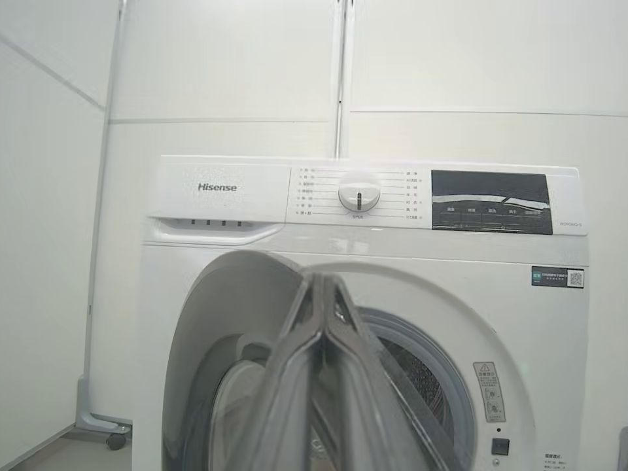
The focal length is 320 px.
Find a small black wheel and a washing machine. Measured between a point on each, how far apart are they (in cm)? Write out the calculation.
Small black wheel: pixel (117, 440), depth ≈ 93.5 cm
Washing machine: pixel (446, 239), depth ≈ 33.8 cm
Offset across the image ≈ 97.1 cm
Depth offset = 93.5 - 33.8 = 59.7 cm
Straight-line distance = √(offset across the image² + depth offset²) = √(97.1² + 59.7²) = 114.0 cm
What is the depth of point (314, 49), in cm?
84.4
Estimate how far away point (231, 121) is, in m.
0.888
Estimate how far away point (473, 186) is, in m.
0.334
